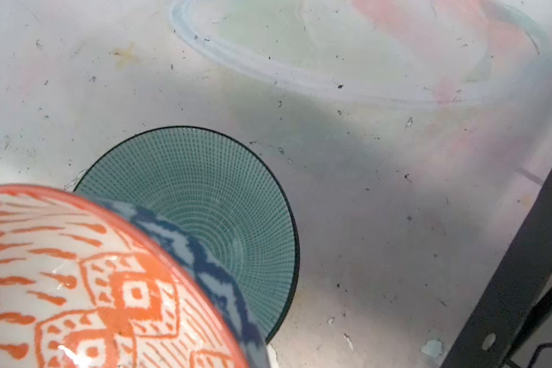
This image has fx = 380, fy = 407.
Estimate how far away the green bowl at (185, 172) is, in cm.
18.2
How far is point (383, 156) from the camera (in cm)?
25.6
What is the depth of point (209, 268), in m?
0.090
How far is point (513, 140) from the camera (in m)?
0.252
